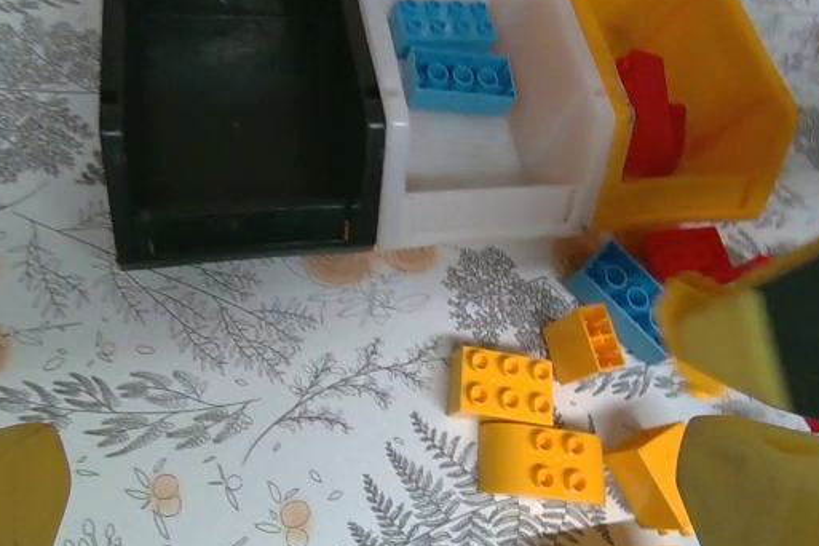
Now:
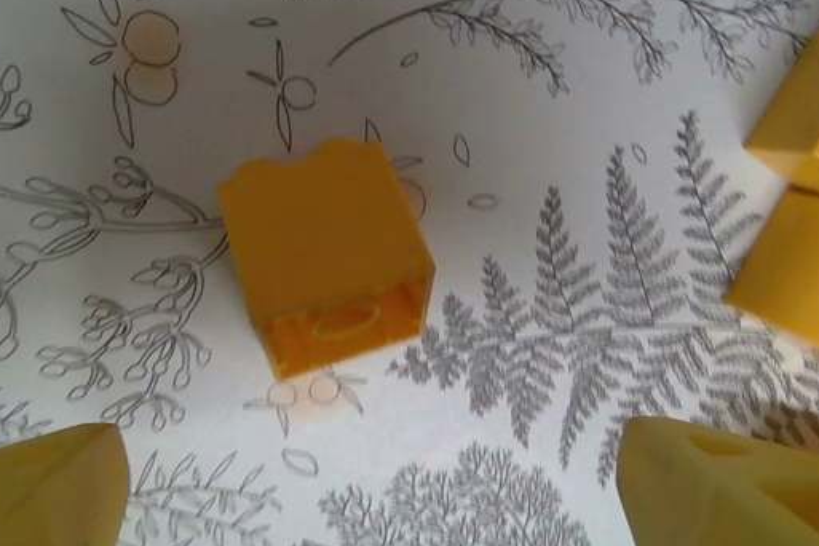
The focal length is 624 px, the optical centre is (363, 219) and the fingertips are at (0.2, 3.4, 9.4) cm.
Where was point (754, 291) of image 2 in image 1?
[490, 480]
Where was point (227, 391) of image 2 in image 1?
out of view
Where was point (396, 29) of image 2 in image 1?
[266, 436]
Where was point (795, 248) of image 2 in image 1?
[492, 451]
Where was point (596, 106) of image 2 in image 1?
[368, 429]
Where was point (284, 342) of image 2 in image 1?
out of view
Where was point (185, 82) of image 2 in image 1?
[184, 499]
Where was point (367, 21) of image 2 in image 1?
[253, 438]
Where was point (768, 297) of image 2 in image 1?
[499, 481]
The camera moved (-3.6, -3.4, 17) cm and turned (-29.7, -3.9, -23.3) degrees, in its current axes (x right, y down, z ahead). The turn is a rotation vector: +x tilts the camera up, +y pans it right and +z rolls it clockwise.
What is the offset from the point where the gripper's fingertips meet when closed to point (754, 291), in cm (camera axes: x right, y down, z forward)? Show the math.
In image 1: (490, 480)
Lens distortion: small
Without the rotation = (490, 480) rotated by (29.7, 3.9, 23.3) degrees = (479, 186)
Disparity in x = 479 - 754 = -275 px
Pixels from centre = 479 - 363 = 116 px
Depth = (focal length * move right - pixels from centre * move ahead) / disparity = (624 * (-3.6) - 116 * 17) / (-275) = (-2246.4 - 1972) / (-275) = -4218.4 / (-275) = 15.3 cm
Right of the camera = (x - centre x) * depth / focal length = (754 - 363) * 15.3 / 624 = 9.6 cm
Down from the camera = (y - centre y) * depth / focal length = (291 - 219) * 15.3 / 624 = 1.8 cm
From the fingertips = (right, down, depth) - fingertips = (9.6, 1.8, 15.3) - (0.2, 3.4, 9.4) = (9.4, -1.6, 5.9) cm
Between the fingers? no
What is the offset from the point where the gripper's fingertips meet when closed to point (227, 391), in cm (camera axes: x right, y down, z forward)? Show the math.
In image 1: out of view, so can't triangulate
Depth ≈ 13.1 cm
Right of the camera = (x - centre x) * depth / focal length = (227 - 363) * 13.1 / 624 = -2.9 cm
Down from the camera = (y - centre y) * depth / focal length = (391 - 219) * 13.1 / 624 = 3.6 cm
From the fingertips = (right, down, depth) - fingertips = (-2.9, 3.6, 13.1) - (0.2, 3.4, 9.4) = (-3.1, 0.2, 3.7) cm
Between the fingers? no
